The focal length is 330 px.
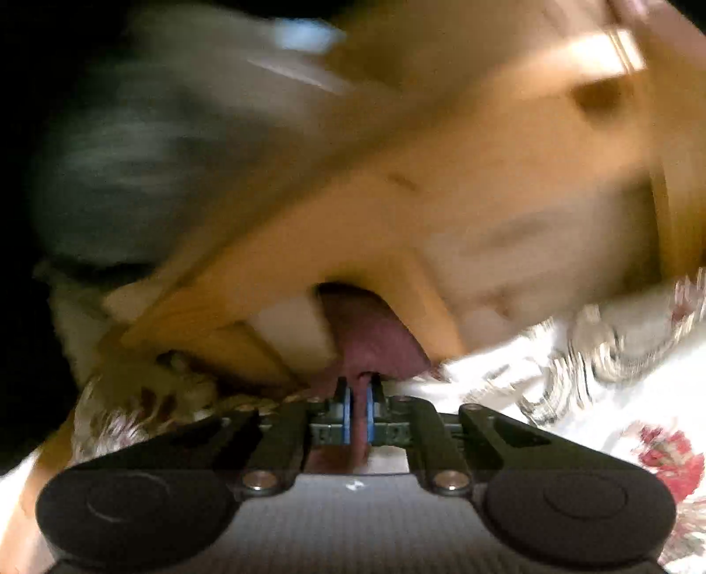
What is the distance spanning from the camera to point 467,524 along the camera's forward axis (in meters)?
0.043

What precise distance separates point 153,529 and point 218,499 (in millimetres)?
14

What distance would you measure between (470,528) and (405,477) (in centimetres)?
1.8

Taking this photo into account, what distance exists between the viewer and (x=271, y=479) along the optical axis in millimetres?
56

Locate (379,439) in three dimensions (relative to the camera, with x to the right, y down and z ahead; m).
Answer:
(0.007, 0.040, 0.095)

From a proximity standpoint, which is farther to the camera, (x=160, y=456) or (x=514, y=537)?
(x=160, y=456)

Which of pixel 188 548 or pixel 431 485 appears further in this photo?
pixel 431 485

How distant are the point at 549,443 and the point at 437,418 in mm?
32

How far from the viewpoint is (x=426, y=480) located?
2.22 inches

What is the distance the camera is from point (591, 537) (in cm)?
3.2

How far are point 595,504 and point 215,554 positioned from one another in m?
0.064

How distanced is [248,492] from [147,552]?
0.024m

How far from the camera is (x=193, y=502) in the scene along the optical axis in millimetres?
45

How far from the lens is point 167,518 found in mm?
40

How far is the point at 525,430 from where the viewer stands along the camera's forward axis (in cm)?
7.6

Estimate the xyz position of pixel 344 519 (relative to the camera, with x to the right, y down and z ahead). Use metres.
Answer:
(-0.002, 0.035, 0.046)

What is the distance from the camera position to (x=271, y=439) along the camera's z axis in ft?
0.237

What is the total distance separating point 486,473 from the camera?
0.187 ft

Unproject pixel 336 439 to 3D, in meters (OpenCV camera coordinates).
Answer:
(-0.006, 0.040, 0.094)

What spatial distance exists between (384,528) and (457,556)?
0.013 metres
